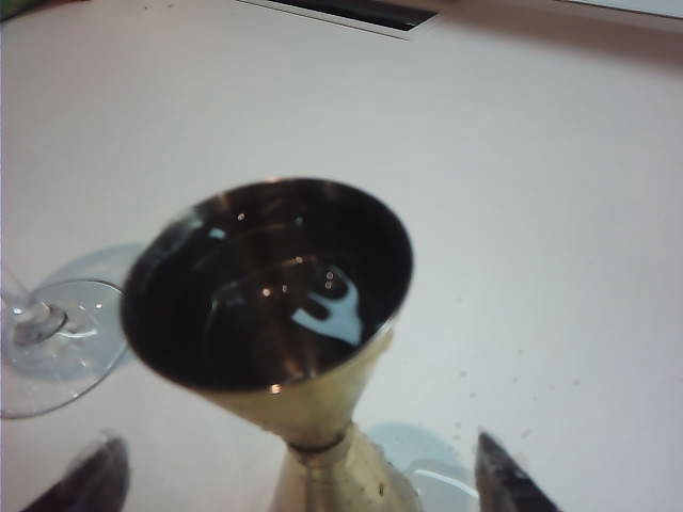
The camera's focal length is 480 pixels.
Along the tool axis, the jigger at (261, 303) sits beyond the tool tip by 0.01 meters.
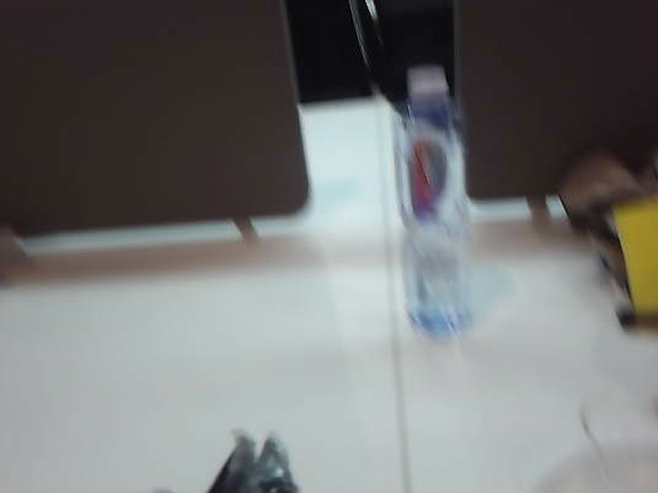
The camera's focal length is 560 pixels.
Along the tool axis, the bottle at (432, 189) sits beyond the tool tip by 0.37 meters.
